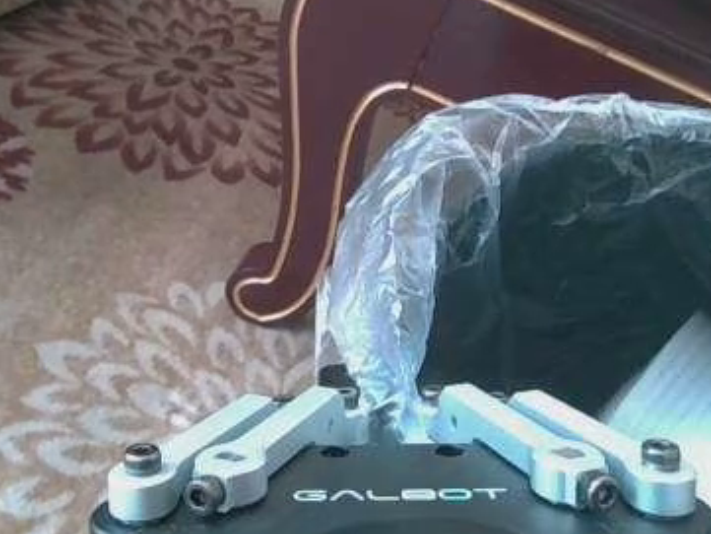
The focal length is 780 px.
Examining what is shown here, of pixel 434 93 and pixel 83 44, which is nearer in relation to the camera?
pixel 434 93

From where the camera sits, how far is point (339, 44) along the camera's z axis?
613 mm

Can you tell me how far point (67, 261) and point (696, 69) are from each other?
595mm

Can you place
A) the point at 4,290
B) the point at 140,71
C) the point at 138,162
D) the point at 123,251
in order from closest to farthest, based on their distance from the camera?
the point at 4,290 → the point at 123,251 → the point at 138,162 → the point at 140,71

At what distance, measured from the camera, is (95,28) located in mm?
1124

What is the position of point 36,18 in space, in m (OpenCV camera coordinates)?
(-0.463, -0.360, 1.081)

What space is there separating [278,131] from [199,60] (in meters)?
0.195

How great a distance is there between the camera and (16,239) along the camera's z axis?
2.530 ft

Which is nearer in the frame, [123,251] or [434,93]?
[434,93]

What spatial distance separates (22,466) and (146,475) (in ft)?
1.752

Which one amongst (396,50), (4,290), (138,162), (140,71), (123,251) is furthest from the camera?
(140,71)

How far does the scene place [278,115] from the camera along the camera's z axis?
1.105m

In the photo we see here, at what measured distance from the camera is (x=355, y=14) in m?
0.594

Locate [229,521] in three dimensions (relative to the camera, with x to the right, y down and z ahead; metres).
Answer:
(-0.022, 0.043, 0.136)

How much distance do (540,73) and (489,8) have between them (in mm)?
64

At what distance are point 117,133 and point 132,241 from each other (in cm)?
20.1

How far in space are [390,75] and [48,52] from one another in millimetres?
629

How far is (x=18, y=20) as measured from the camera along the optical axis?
1.059 meters

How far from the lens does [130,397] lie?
689 mm

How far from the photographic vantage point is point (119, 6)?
1195 mm

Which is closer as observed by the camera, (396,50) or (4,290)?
(396,50)

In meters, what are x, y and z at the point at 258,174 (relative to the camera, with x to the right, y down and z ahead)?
(-0.126, -0.121, 0.999)

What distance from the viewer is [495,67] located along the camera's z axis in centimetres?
59.1
